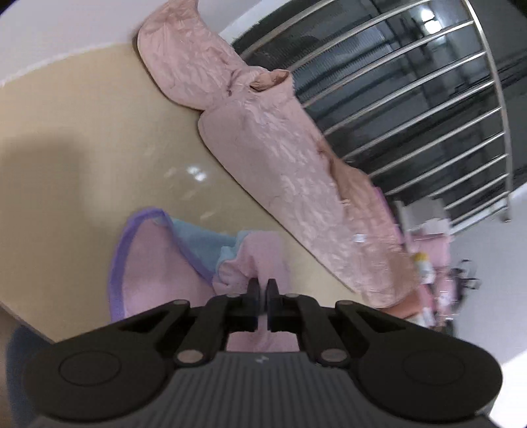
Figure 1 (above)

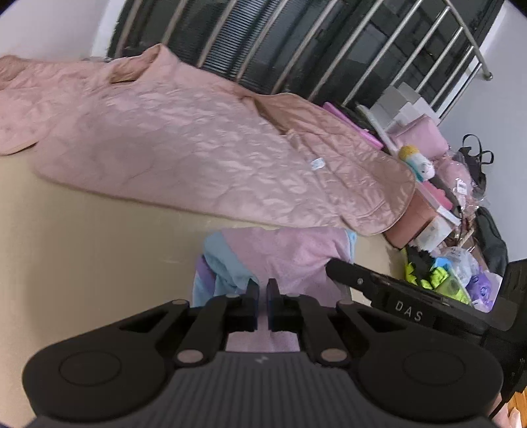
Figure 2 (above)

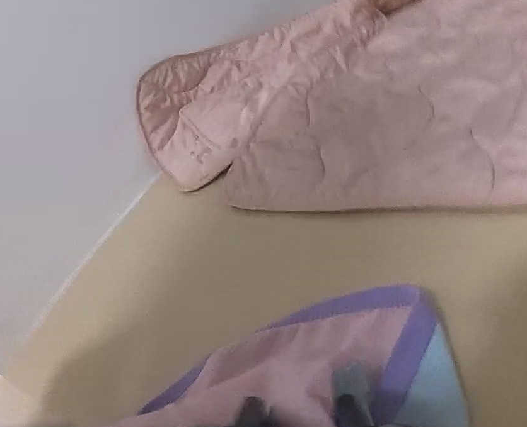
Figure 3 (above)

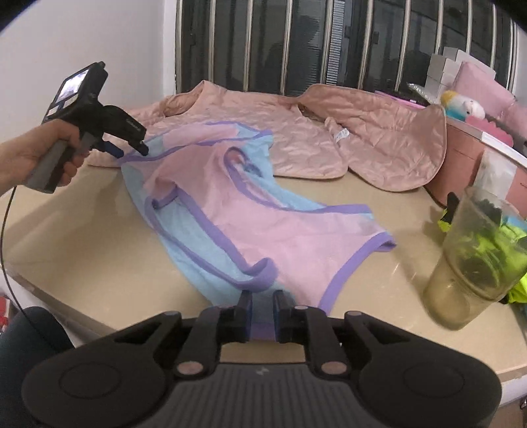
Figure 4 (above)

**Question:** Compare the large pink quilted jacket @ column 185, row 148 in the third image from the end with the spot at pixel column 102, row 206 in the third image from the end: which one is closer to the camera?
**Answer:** The spot at pixel column 102, row 206 in the third image from the end.

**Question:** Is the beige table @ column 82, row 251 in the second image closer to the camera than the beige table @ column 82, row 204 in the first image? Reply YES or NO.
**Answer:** NO.

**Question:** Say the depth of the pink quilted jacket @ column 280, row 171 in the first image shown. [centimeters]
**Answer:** 45.1 cm.

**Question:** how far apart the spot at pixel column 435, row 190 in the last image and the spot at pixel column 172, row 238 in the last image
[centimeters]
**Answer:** 41.1 cm.

